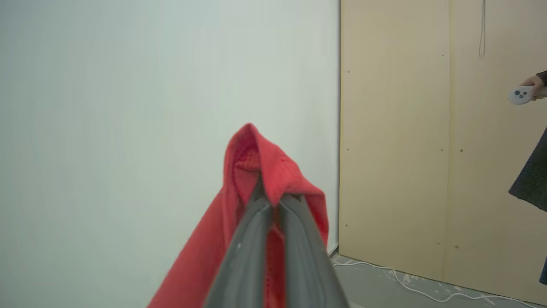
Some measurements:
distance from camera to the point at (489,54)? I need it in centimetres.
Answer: It's 79.4 centimeters away.
